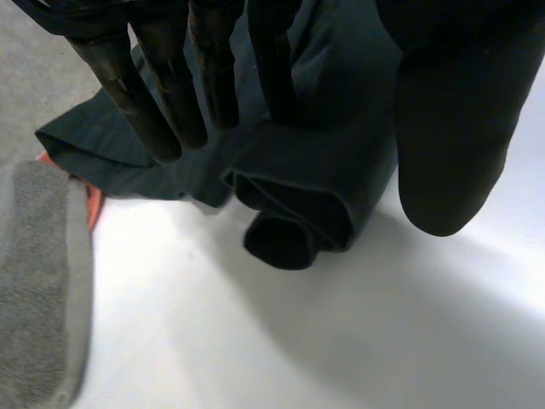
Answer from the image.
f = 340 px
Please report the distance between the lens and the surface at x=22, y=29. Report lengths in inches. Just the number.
20.2

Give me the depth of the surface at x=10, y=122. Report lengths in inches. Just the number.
21.4

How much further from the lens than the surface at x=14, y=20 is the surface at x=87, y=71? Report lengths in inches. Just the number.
3.0

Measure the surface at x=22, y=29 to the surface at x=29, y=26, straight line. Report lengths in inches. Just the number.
0.4

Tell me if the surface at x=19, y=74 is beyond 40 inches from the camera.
No.

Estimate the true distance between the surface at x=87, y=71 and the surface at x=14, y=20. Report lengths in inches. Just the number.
4.4

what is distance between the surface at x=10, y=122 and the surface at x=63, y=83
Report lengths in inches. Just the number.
4.1

